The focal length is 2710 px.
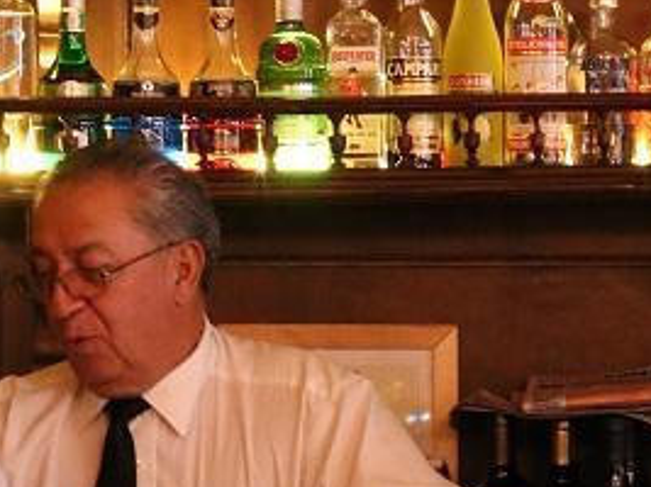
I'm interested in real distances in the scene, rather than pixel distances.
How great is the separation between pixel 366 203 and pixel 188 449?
0.66m

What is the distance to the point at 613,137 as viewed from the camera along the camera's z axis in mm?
3560

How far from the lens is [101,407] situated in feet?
9.97

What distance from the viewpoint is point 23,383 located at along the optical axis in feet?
10.3

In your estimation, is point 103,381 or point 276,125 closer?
point 103,381

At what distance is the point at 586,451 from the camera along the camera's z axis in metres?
3.74

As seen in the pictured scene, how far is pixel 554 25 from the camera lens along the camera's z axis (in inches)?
142

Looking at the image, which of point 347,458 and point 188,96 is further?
point 188,96

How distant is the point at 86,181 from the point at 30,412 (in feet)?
0.94

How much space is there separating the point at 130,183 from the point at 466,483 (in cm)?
99

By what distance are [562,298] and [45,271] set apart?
101 cm

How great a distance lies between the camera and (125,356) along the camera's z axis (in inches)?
117

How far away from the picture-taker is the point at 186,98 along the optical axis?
3519 millimetres

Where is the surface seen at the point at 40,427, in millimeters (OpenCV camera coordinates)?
(-317, 205, 3063)

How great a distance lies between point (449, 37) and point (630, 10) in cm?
25

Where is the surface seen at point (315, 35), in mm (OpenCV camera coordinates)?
(-13, -287, 3741)

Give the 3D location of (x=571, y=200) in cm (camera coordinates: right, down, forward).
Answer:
(32, -6, 356)

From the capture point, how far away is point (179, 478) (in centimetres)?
301

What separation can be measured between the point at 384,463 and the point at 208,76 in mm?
903

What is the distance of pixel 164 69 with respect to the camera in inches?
147
